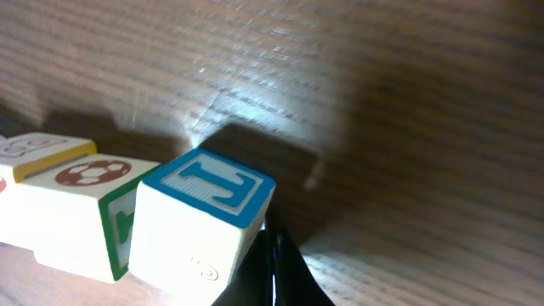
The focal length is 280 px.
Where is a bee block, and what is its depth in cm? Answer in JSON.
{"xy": [202, 200], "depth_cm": 6.9}
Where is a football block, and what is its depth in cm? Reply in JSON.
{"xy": [35, 151], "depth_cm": 9.1}
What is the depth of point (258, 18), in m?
0.074
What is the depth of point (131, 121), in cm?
9.7
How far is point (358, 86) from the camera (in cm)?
7.3
